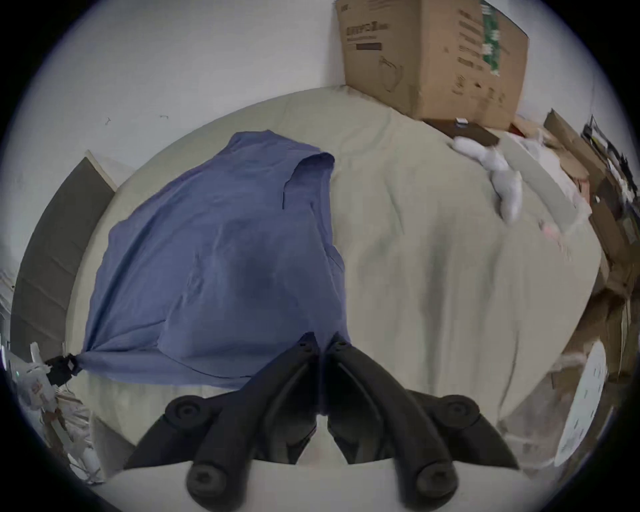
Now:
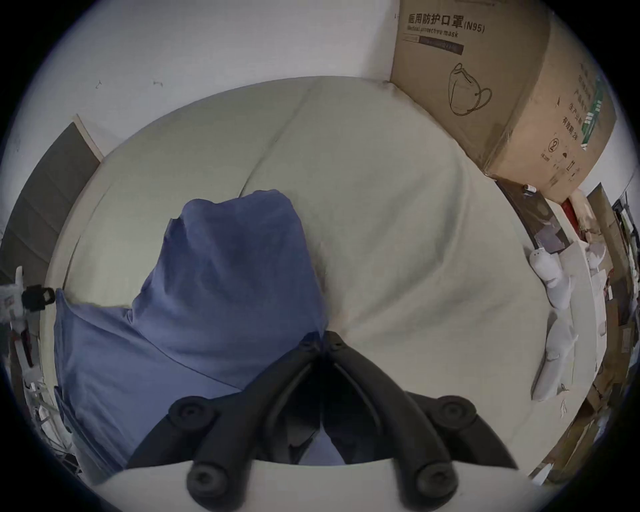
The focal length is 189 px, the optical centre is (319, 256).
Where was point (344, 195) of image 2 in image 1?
[317, 139]
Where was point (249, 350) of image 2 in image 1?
[279, 188]
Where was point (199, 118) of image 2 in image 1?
[212, 133]
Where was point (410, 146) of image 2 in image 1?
[354, 115]
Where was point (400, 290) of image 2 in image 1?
[350, 158]
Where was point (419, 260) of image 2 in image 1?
[360, 149]
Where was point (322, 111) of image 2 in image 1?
[298, 111]
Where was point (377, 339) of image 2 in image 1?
[343, 174]
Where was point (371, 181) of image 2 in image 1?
[330, 132]
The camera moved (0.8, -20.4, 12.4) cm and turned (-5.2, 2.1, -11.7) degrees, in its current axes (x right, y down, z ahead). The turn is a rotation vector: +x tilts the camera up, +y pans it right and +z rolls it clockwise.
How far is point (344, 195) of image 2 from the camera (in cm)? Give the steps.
Match in image 1: (317, 139)
Lens distortion: too large to triangulate
Depth by eye ≈ 19.6 cm
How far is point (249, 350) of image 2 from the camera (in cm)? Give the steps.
Match in image 1: (279, 188)
Lens distortion: too large to triangulate
Depth by eye ≈ 12.4 cm
